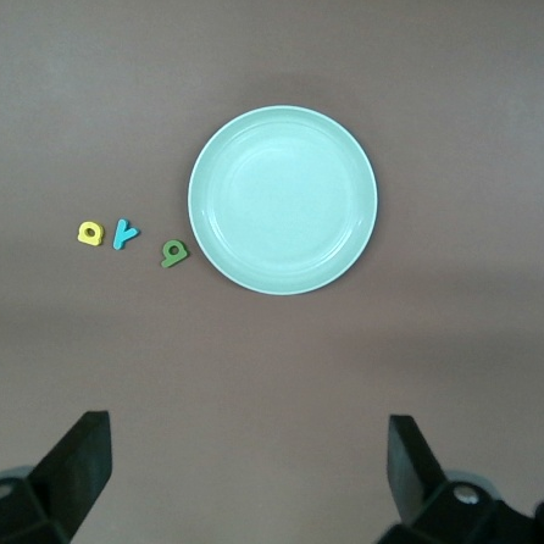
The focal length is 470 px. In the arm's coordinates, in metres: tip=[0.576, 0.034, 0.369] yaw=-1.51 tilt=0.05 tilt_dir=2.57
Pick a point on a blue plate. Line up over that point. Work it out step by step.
Blue plate: pixel (283, 184)
Spot straight below the gripper: (281, 255)
Offset right in the image ~ 0.003 m
Offset up in the image ~ 0.078 m
Image right, in the arm's axes = (cos(yaw), sin(yaw)) = (cos(-1.51), sin(-1.51)) = (0.061, -0.998)
Image up, in the arm's axes = (-sin(yaw), cos(yaw)) = (0.998, 0.061)
Move = offset right * image right + offset up * image up = 0.003 * (0.061, -0.998) + 0.078 * (0.998, 0.061) = (0.078, 0.002) m
Target = tip + move = (0.576, 0.034) + (0.078, 0.002) = (0.654, 0.036) m
Distance to move = sqrt(0.078**2 + 0.002**2) = 0.078 m
Lined up before moving (within 0.02 m)? 0.078 >= 0.02, so no
